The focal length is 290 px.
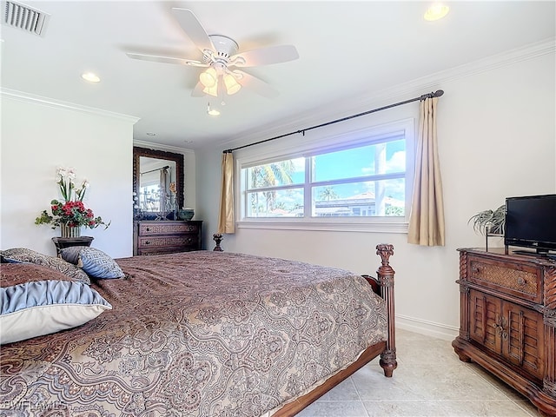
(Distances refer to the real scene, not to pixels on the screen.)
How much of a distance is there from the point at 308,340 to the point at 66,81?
3.28m

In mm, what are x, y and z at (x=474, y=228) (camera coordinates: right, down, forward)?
(1740, 180, 2527)

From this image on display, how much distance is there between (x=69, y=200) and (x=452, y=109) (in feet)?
14.0

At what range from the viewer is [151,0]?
1.75 m

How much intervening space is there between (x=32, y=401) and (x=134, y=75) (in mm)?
2760

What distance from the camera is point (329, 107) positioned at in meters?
3.51

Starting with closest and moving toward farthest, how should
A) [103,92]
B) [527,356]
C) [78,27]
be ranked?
1. [527,356]
2. [78,27]
3. [103,92]

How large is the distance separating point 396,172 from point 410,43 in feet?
4.23

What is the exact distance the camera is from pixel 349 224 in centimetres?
341

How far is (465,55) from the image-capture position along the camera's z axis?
2.38 m

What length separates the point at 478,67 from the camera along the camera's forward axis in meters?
2.51

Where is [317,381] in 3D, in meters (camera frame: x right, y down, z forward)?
(0.20, 0.86, 1.42)

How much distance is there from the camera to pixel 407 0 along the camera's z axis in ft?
5.76

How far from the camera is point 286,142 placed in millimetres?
4188

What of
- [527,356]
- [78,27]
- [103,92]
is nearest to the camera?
[527,356]

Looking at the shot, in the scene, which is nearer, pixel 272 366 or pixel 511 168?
pixel 272 366

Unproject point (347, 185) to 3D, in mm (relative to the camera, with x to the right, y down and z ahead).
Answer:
(871, -287, 3561)

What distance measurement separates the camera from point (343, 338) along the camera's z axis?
1.59 meters

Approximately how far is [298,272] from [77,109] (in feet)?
11.3

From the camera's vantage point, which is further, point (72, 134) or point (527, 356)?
point (72, 134)

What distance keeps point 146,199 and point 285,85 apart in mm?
3461

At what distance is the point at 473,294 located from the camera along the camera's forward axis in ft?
7.06
